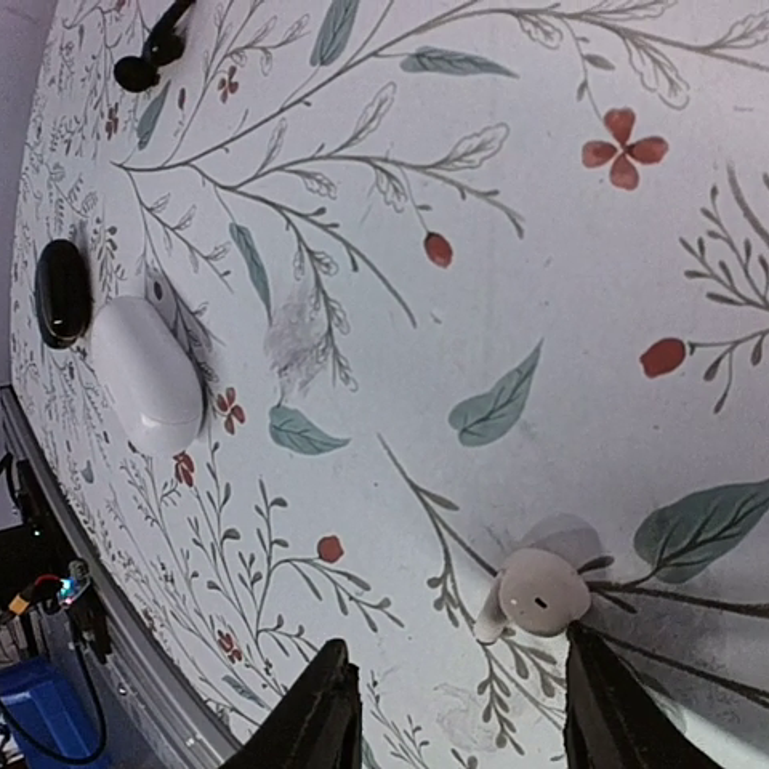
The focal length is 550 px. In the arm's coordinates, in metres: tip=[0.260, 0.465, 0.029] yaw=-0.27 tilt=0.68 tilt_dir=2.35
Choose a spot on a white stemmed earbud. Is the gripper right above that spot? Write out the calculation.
White stemmed earbud: pixel (539, 593)
Going straight down, the gripper lands at: (507, 620)
Offset right in the picture ≈ 0.009 m
Offset up in the picture ≈ 0.010 m
Picture right, in the arm's axes = (cos(yaw), sin(yaw)) = (cos(-0.27), sin(-0.27)) = (0.964, -0.267)
Picture up, in the arm's axes = (-sin(yaw), cos(yaw)) = (0.267, 0.964)
Move = offset right × picture right + offset up × picture up = 0.009 × (0.964, -0.267) + 0.010 × (0.267, 0.964) = (0.011, 0.007) m
Goal = tip + move = (0.260, 0.465) + (0.011, 0.007) = (0.271, 0.472) m
Distance to move = √(0.011² + 0.007²) = 0.013 m
Lined up (within 0.02 m)? 0.013 < 0.02, so yes
